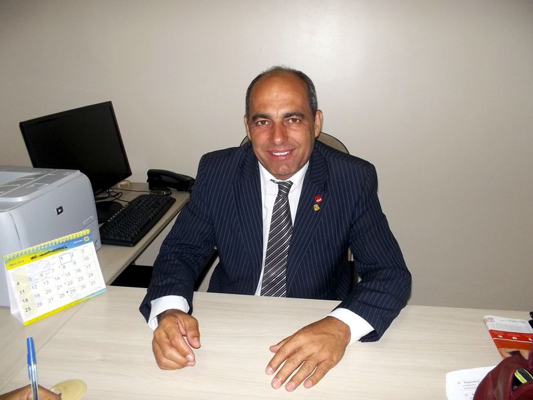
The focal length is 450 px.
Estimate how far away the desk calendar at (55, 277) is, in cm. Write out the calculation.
Edges: (8, 295), (99, 264)
Actual span: about 22.7 cm
Span in the image = sqrt((99 - 8)^2 + (295 - 264)^2) = 96 px
Distance from the camera = focal length * actual span / span in the image = 450 * 22.7 / 96 = 106.4 cm
